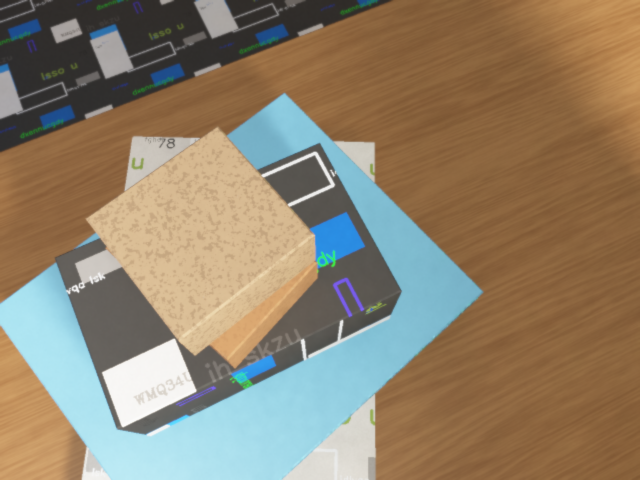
From where the camera sits, does the spot at pixel (549, 361) lie nearer than the box at pixel (205, 239)? Write 1 for yes and 0 for no.

0

In this photo, does the spot at pixel (75, 263) lie less than 10 centimeters from the point the shot was taken from? Write 1 for yes and 0 for no.

0

Please tell me the depth of the spot at pixel (270, 110) as seen from the camera. In cm, please. Roughly is fine. Tell me briefly.

About 38 centimeters.

I want to know how far the spot at pixel (164, 413) is from the camera. In cm, please. Roughly is fine. Tell me briefly.

The camera is 28 centimeters from the spot at pixel (164, 413).

The spot at pixel (99, 266) and the spot at pixel (63, 314): which is further from the camera? Tell me briefly.

The farther one is the spot at pixel (63, 314).

Where along the depth axis is the spot at pixel (117, 418), counting from the camera in cm? Roughly is fine. Tell me briefly.

27 centimeters, roughly.

